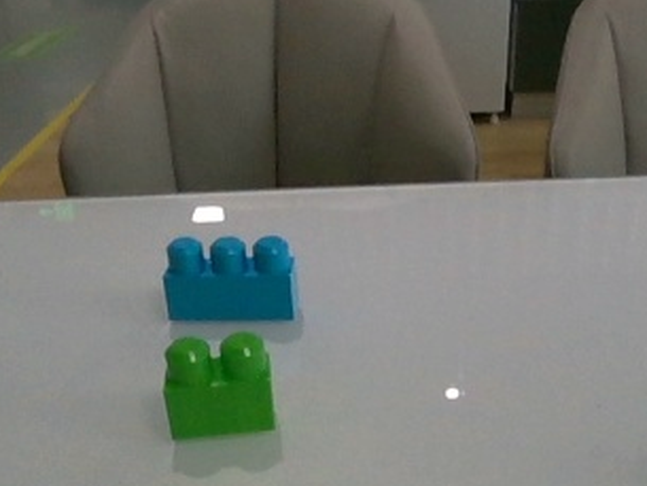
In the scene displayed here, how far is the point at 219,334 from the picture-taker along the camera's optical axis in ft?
2.06

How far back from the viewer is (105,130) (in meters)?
1.02

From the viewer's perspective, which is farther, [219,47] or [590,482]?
[219,47]

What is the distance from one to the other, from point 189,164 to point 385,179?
0.854ft

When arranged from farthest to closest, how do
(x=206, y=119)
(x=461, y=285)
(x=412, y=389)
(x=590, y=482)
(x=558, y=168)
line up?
(x=206, y=119) → (x=558, y=168) → (x=461, y=285) → (x=412, y=389) → (x=590, y=482)

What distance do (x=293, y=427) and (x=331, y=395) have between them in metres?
0.04

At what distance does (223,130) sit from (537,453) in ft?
2.28

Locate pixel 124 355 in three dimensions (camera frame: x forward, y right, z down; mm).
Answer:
(611, -143, 81)

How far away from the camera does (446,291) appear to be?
2.217 ft

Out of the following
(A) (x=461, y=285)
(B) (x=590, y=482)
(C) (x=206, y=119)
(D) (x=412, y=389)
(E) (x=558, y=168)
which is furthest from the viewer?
(C) (x=206, y=119)

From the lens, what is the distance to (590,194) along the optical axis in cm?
85.2

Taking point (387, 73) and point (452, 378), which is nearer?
point (452, 378)

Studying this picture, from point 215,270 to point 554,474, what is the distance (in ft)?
0.94

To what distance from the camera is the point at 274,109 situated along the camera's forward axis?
1082 mm

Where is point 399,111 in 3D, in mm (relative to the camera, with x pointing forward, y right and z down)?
(990, 89, -150)

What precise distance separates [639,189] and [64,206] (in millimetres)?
586

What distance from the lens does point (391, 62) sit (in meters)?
1.01

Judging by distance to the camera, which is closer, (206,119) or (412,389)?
(412,389)

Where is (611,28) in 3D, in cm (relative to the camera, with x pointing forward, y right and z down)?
(99.7, 33.8, -24.9)

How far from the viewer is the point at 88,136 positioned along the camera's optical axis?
1.02 m

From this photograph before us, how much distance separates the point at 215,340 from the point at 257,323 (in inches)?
1.47

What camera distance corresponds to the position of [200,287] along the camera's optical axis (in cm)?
63.1

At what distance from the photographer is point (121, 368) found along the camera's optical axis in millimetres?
597
